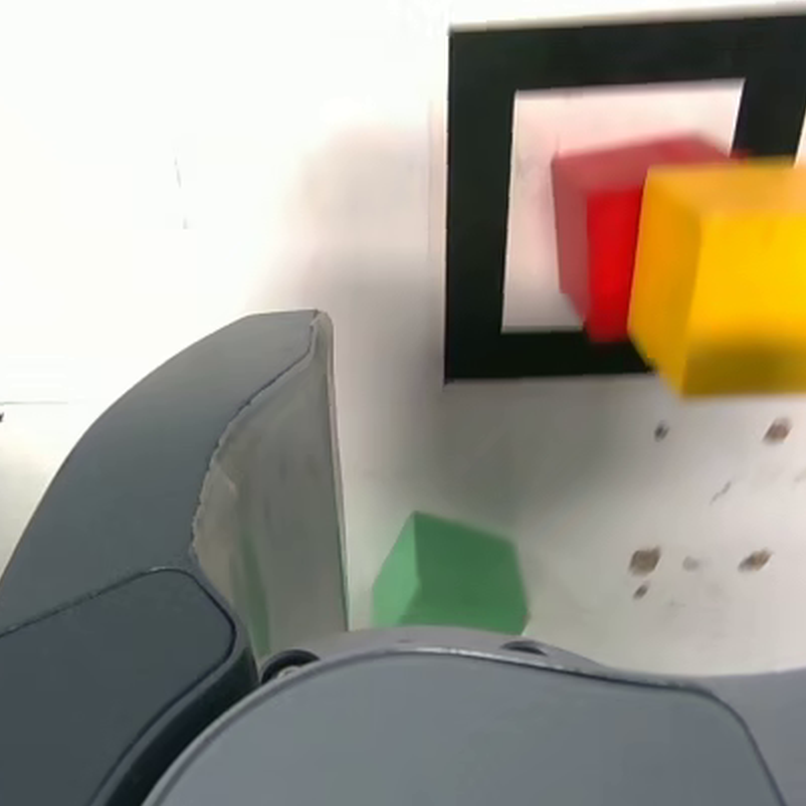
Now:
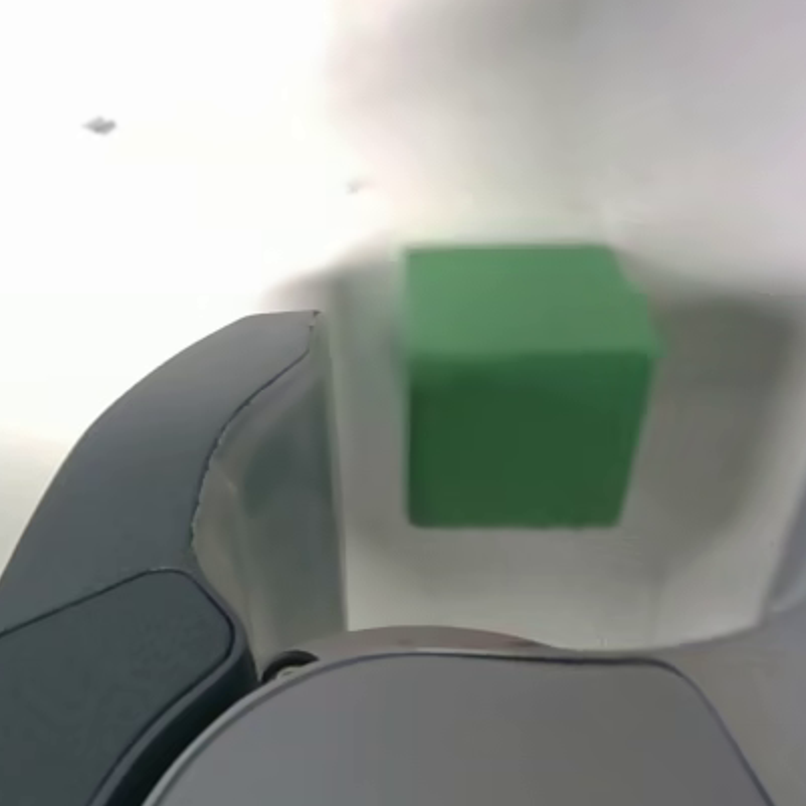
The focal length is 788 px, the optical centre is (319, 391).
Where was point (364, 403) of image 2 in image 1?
[350, 579]
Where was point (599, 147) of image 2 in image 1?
[525, 498]
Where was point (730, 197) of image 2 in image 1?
[577, 540]
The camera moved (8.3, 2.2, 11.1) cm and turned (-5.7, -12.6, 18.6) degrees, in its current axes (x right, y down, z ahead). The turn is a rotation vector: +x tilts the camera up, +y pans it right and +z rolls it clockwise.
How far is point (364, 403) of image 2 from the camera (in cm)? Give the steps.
Same point in image 1: (350, 579)
Lens distortion: small
Corrected for the turn = (350, 579) rotated by (5.7, 12.6, -18.6) degrees = (571, 456)
Parallax in x = 571 − 364 = 207 px
Pixels from centre = 571 − 319 = 252 px
Depth = (focal length × move right − pixels from centre × move ahead) ÷ parallax = (788 × 8.3 − 252 × 11.1) ÷ 207 = (6540.4 − 2797.2) ÷ 207 = 3743.2 ÷ 207 = 18.1 cm
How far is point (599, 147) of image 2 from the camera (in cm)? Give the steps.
Same point in image 1: (525, 498)
Lens distortion: small
Corrected for the turn = (525, 498) rotated by (5.7, 12.6, -18.6) degrees = (734, 319)
Parallax in y = 319 − 147 = 172 px
Pixels from centre = 319 − 391 = -72 px
Depth = (focal length × move down − pixels from centre × move ahead) ÷ parallax = (788 × 2.2 − (-72) × 11.1) ÷ 172 = (1733.6 − (-799.2)) ÷ 172 = 2532.8 ÷ 172 = 14.7 cm
